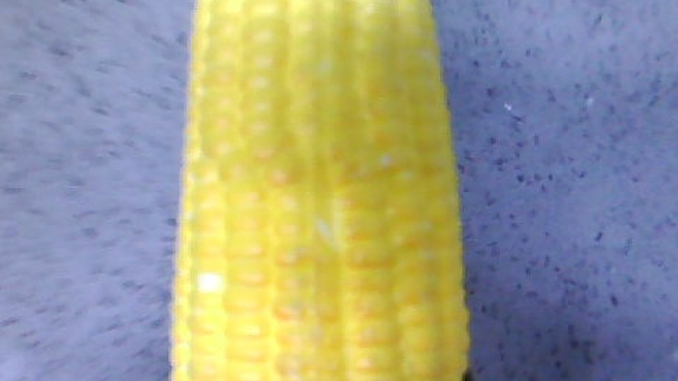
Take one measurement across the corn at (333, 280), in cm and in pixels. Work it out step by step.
Actual span ≈ 4.3 cm
Edges: (174, 282), (461, 279)
Apparent span = √((461 - 174)² + (282 - 279)²) = 287 px
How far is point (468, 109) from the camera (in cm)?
22.1
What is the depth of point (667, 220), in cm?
22.5
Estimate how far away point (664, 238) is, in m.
0.22
